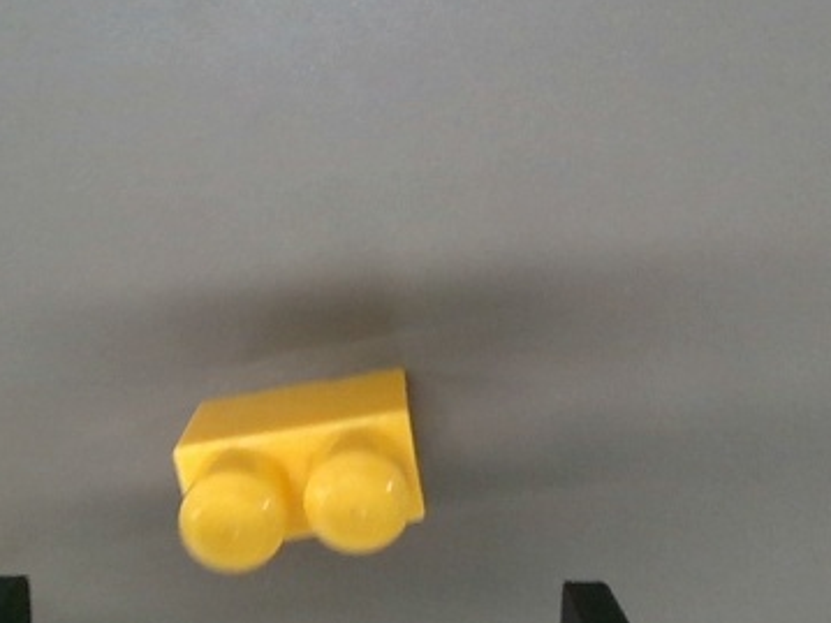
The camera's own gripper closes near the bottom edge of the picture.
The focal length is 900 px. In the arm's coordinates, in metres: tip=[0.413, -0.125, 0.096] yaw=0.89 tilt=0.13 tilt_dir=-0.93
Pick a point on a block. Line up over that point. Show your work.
Block: pixel (306, 459)
Spot straight below the gripper: (321, 467)
Error right in the picture ≈ -0.004 m
Error up in the picture ≈ -0.002 m
Picture right, in the arm's axes = (cos(yaw), sin(yaw)) = (cos(0.89), sin(0.89)) = (0.629, 0.777)
Picture up, in the arm's axes = (-sin(yaw), cos(yaw)) = (-0.777, 0.629)
Move = error right · picture right + error up · picture up = -0.004 · (0.629, 0.777) + (-0.002) · (-0.777, 0.629) = (-0.001, -0.004) m
Goal = tip + move = (0.413, -0.125) + (-0.001, -0.004) = (0.412, -0.129) m
Length of the move = √((-0.001)² + (-0.004)²) = 0.004 m
Lined up already (within 0.02 m)? 0.004 < 0.02, so yes
